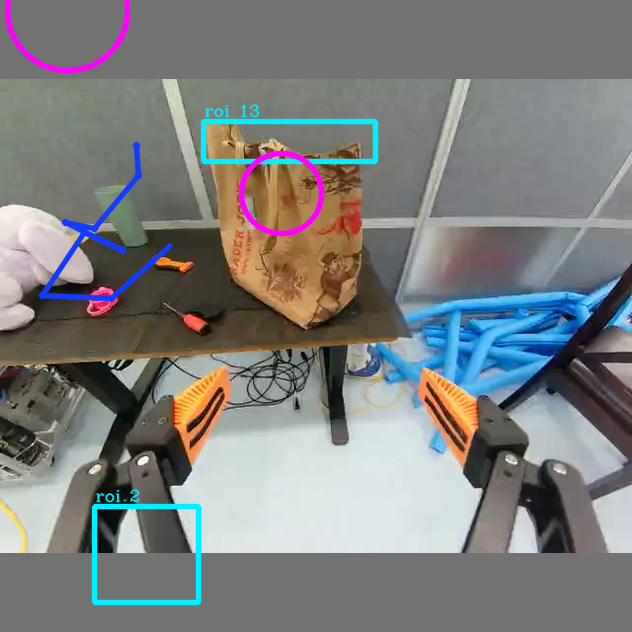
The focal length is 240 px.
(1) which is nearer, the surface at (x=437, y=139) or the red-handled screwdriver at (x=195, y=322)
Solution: Of the surface at (x=437, y=139) and the red-handled screwdriver at (x=195, y=322), the shallower in depth is the red-handled screwdriver at (x=195, y=322).
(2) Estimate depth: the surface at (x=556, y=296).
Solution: Along the camera's viewing axis, the surface at (x=556, y=296) is 129.4 cm out.
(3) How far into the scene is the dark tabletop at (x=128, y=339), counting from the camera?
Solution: Looking through the camera, the dark tabletop at (x=128, y=339) is about 48.2 cm away.
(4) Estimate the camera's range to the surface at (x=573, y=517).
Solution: From the viewpoint of this photo, the surface at (x=573, y=517) is 8.1 cm away.
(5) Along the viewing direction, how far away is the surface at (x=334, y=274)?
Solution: The distance from the camera to the surface at (x=334, y=274) comes out to 43.6 cm.
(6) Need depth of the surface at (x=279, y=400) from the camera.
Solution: From the viewpoint of this photo, the surface at (x=279, y=400) is 108.9 cm away.
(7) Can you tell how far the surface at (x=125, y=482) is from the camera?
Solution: The distance between the lens and the surface at (x=125, y=482) is 10.2 cm.
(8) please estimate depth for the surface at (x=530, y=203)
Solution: As far as I can tell, the surface at (x=530, y=203) is 103.7 cm from the camera.
